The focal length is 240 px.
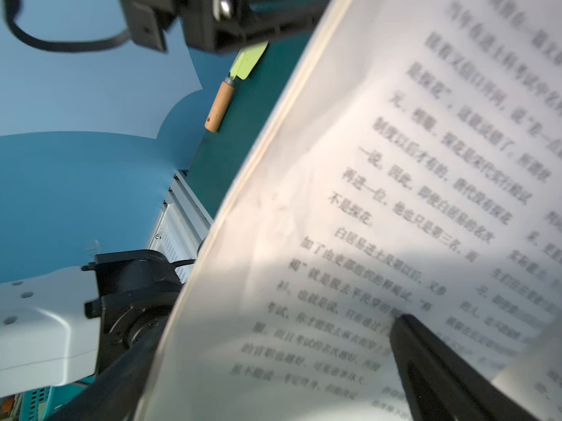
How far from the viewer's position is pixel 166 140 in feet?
1.484

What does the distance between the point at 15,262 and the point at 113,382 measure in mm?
559

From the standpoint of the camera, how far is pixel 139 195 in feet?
1.571

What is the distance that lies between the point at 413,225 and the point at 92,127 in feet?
1.567

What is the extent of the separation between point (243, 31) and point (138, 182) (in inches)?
17.79

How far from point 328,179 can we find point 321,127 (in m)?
0.015

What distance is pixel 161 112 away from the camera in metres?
0.423

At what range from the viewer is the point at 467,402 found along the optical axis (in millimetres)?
62

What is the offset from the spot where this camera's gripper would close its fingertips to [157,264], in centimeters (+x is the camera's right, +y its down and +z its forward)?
(-11.0, -0.3, 11.5)

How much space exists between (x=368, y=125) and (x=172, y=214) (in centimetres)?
47.1

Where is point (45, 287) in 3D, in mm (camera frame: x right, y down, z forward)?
(-152, 46, 155)

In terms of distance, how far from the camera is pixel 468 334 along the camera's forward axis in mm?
103

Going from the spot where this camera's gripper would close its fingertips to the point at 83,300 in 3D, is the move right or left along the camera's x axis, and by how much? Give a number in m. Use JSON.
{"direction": "left", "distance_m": 0.132}

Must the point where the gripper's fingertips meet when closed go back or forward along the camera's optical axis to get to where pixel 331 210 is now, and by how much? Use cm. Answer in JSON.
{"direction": "back", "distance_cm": 2.1}

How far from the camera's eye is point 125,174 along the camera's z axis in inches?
17.51

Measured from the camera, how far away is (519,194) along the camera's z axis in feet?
0.275

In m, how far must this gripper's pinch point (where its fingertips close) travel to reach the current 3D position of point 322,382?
0.024

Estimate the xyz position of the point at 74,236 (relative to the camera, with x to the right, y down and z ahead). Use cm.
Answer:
(-39.5, 4.5, 45.7)

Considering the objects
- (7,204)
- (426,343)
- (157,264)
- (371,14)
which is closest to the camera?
(371,14)

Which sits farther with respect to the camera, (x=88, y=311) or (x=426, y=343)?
(x=88, y=311)

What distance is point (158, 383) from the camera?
0.080 metres

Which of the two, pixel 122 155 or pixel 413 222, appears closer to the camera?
pixel 413 222

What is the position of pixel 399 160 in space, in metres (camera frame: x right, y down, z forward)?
(0.037, -0.015, 0.074)

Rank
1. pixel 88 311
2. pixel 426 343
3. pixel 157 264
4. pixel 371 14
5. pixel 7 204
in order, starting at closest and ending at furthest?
pixel 371 14 < pixel 426 343 < pixel 88 311 < pixel 157 264 < pixel 7 204

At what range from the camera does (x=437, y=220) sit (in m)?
0.083

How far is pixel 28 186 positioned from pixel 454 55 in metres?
0.555

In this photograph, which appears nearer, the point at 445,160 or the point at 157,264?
the point at 445,160
